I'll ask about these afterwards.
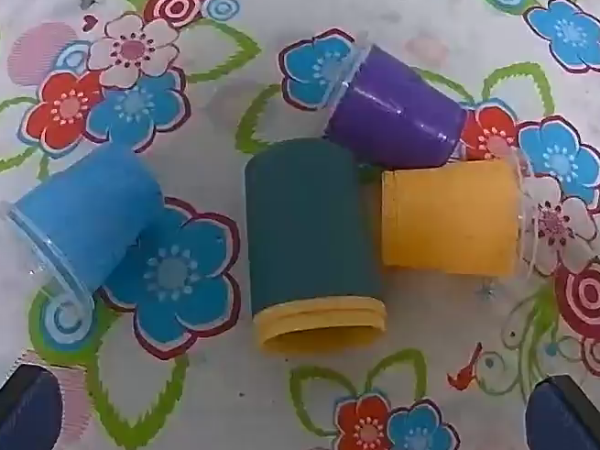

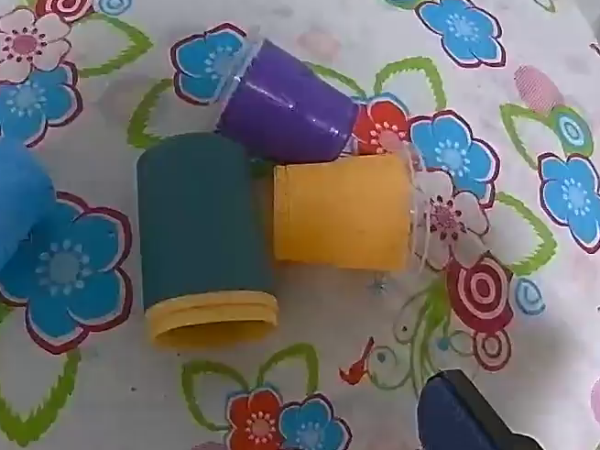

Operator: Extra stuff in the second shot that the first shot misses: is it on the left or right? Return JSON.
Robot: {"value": "right"}
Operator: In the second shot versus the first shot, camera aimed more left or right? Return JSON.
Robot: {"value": "right"}
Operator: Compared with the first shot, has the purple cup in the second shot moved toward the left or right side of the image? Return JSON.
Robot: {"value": "left"}
